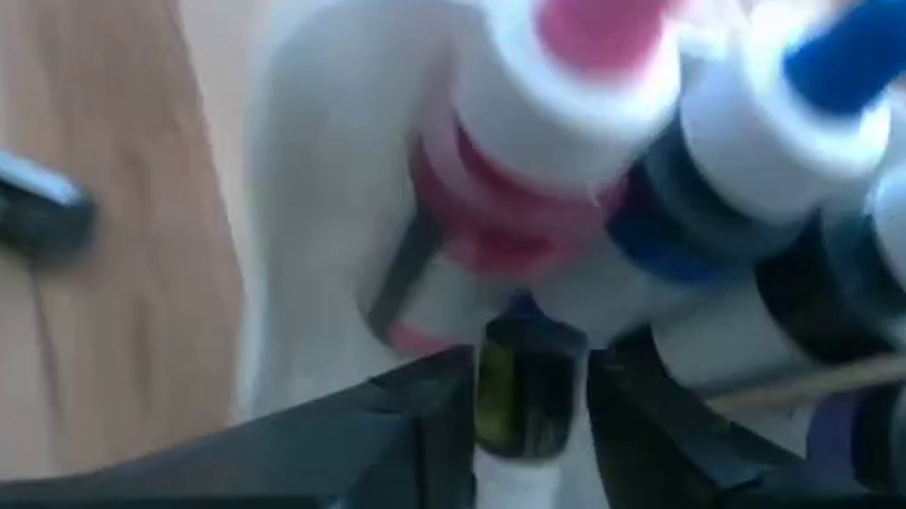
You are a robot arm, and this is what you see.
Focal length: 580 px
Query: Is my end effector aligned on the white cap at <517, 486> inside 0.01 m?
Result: Nope
